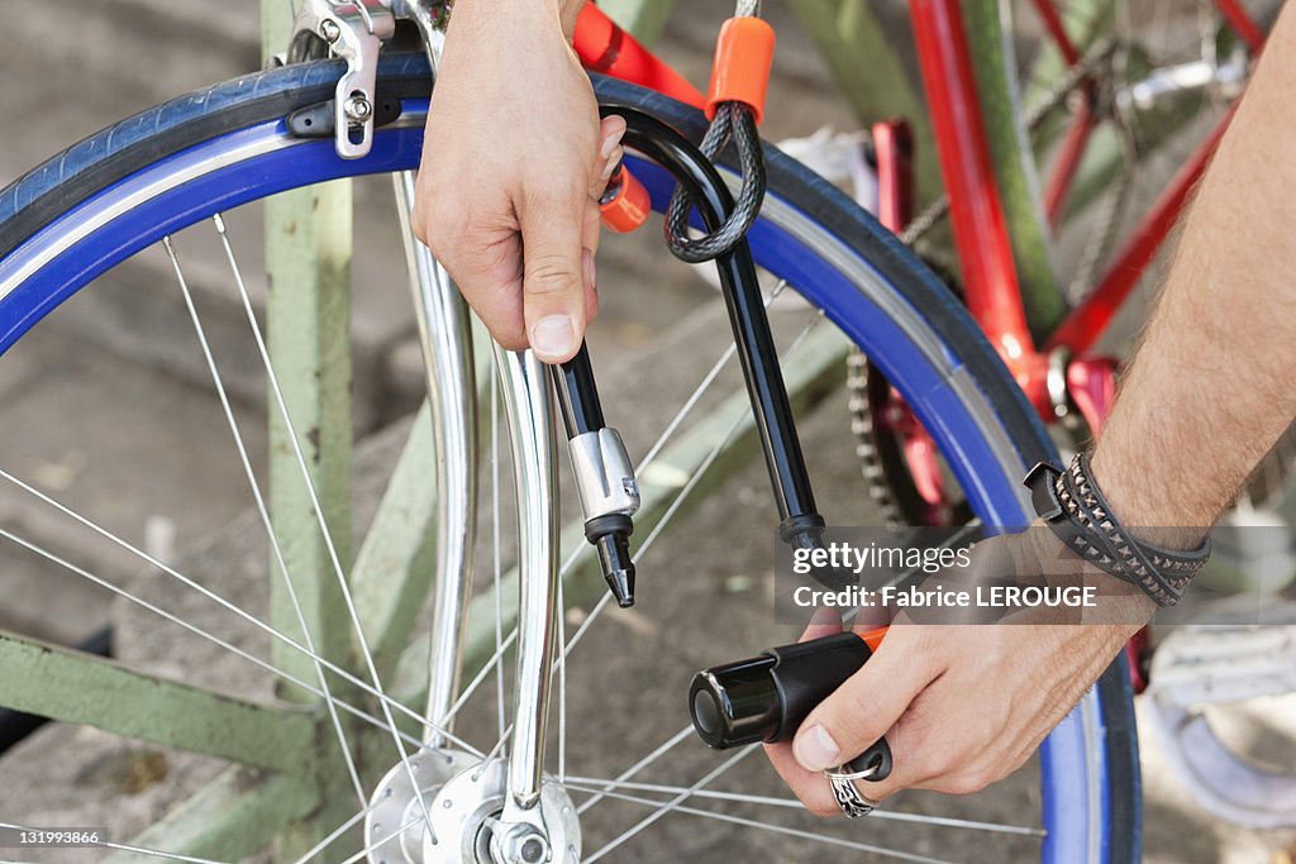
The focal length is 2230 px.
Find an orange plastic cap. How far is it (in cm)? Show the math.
Pixel: (742, 65)
Opposite edges: (714, 118), (752, 18)
Span in pixels = sqrt((752 - 714)^2 + (118 - 18)^2) = 107 px
Real span ≈ 4.0 cm
Distance from the camera = focal length * real span / span in pixels = 2230 * 4.0 / 107 = 83.4 cm
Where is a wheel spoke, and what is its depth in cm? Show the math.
Pixel: (318, 515)
Opposite edges: (214, 219), (427, 820)
Span in pixels = sqrt((427 - 214)^2 + (820 - 219)^2) = 638 px
Real span ≈ 28.3 cm
Distance from the camera = focal length * real span / span in pixels = 2230 * 28.3 / 638 = 98.9 cm
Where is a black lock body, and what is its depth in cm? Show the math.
Pixel: (776, 695)
Opposite edges: (691, 707), (870, 655)
Span in pixels = sqrt((870 - 691)^2 + (707 - 655)^2) = 186 px
Real span ≈ 6.7 cm
Distance from the camera = focal length * real span / span in pixels = 2230 * 6.7 / 186 = 80.3 cm
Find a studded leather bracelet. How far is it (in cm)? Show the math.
Pixel: (1108, 534)
Opposite edges: (1027, 475), (1183, 588)
Span in pixels = sqrt((1183 - 1027)^2 + (588 - 475)^2) = 193 px
Real span ≈ 7.1 cm
Distance from the camera = focal length * real span / span in pixels = 2230 * 7.1 / 193 = 82.0 cm
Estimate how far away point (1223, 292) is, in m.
0.76
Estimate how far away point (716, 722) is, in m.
0.79
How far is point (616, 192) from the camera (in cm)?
83.3
